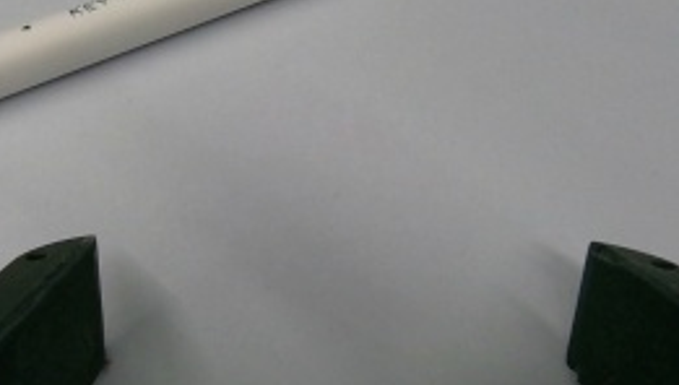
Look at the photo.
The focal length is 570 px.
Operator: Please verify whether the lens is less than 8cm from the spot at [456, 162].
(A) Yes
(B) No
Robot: B
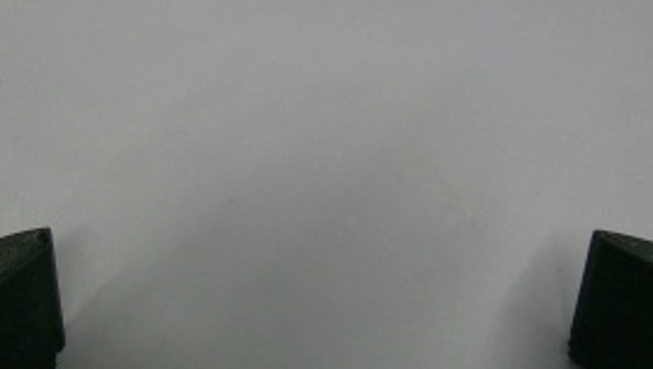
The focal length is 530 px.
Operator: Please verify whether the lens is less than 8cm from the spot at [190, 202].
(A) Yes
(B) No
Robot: B
